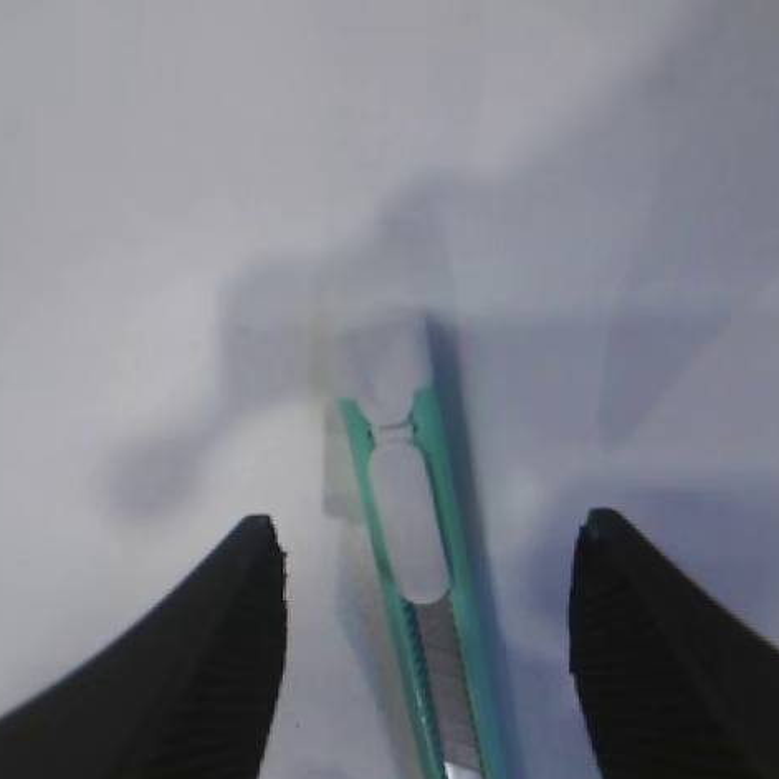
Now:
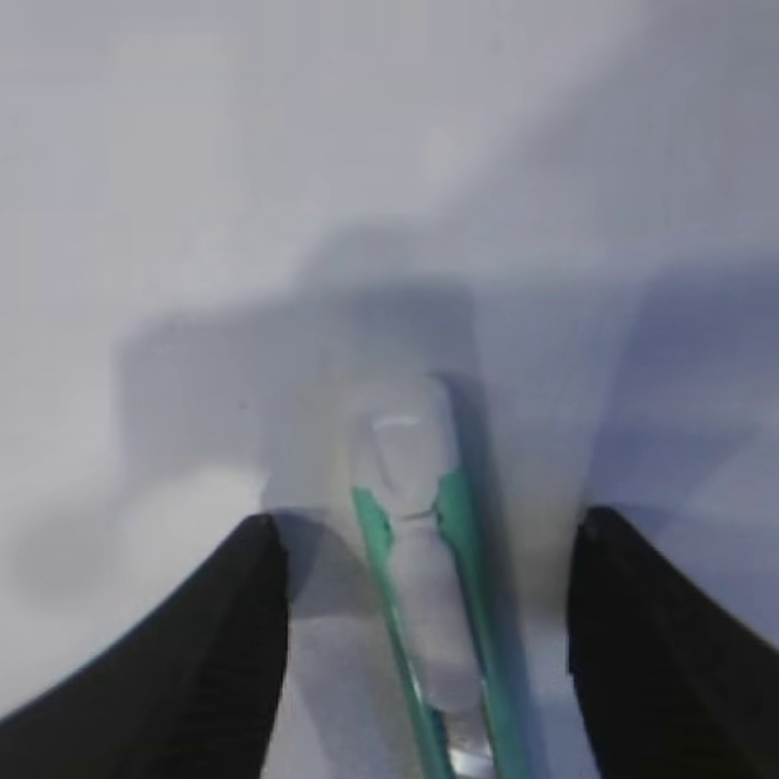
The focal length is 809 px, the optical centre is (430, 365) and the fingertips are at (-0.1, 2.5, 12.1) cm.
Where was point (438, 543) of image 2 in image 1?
[412, 450]
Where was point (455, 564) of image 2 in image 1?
[427, 469]
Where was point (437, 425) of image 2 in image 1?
[413, 343]
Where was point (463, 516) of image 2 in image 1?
[436, 429]
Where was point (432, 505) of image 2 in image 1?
[408, 416]
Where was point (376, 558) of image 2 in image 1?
[360, 464]
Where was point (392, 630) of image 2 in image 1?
[374, 534]
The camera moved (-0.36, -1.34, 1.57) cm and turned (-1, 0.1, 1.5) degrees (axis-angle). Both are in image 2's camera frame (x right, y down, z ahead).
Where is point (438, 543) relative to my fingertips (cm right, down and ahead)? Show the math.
Same point in image 1: (412, 450)
Lens distortion: small
With the camera's turn undone = (412, 450) rotated by (1, -0.1, -1.5) degrees = (413, 436)
Parallax in y = 436 − 543 = -107 px
Pixels from centre = 436 − 365 = 71 px
Depth = (focal length × move down − pixels from centre × move ahead) ÷ parallax = (809 × (-1.34) − 71 × 1.57) ÷ (-107) = (-1084.06 − 111.47) ÷ (-107) = -1195.53 ÷ (-107) = 11.2 cm
Right of the camera = (x − centre x) × depth ÷ focal length = (438 − 430) × 11.2 ÷ 809 = 0.1 cm
Down from the camera = (y − centre y) × depth ÷ focal length = (543 − 365) × 11.2 ÷ 809 = 2.5 cm
Offset = (right, down, depth) − fingertips = (0.1, 2.5, 11.2) − (-0.1, 2.5, 12.1) = (0.2, 0.0, -0.9) cm
Between the fingers? yes
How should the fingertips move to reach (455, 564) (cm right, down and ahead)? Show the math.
Same point in image 1: (427, 469)
Lens distortion: small
With the camera's turn undone = (427, 469) rotated by (1, -0.1, -1.5) degrees = (428, 455)
Parallax in y = 455 − 564 = -109 px
Pixels from centre = 455 − 365 = 90 px
Depth = (focal length × move down − pixels from centre × move ahead) ÷ parallax = (809 × (-1.34) − 90 × 1.57) ÷ (-109) = (-1084.06 − 141.3) ÷ (-109) = -1225.36 ÷ (-109) = 11.2 cm
Right of the camera = (x − centre x) × depth ÷ focal length = (455 − 430) × 11.2 ÷ 809 = 0.3 cm
Down from the camera = (y − centre y) × depth ÷ focal length = (564 − 365) × 11.2 ÷ 809 = 2.8 cm
Offset = (right, down, depth) − fingertips = (0.3, 2.8, 11.2) − (-0.1, 2.5, 12.1) = (0.4, 0.3, -0.9) cm
Between the fingers? yes
